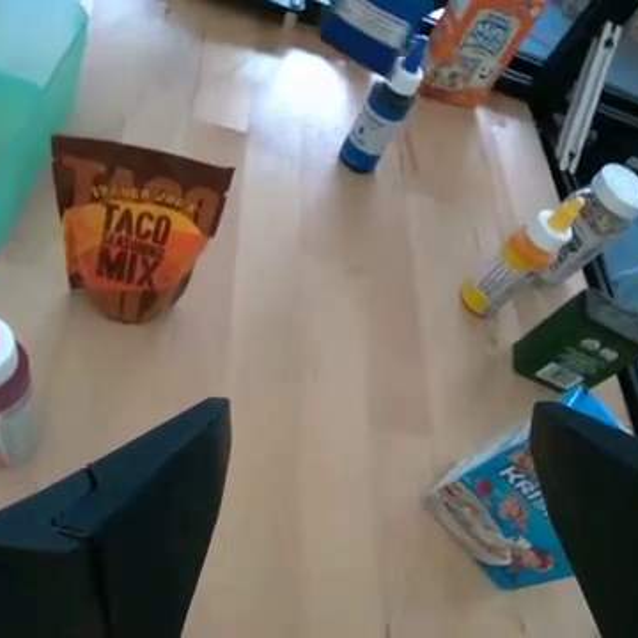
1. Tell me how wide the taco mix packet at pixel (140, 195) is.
To fit around the taco mix packet at pixel (140, 195), the fingers should spread 71 mm.
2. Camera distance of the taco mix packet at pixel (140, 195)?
From the lens, the taco mix packet at pixel (140, 195) is about 273 mm away.
